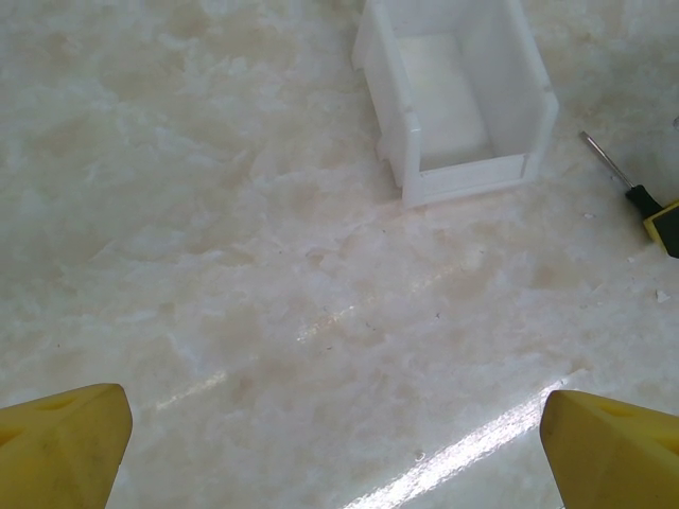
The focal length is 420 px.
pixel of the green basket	not in this picture
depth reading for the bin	38.9 cm
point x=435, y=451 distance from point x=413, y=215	19.2 cm
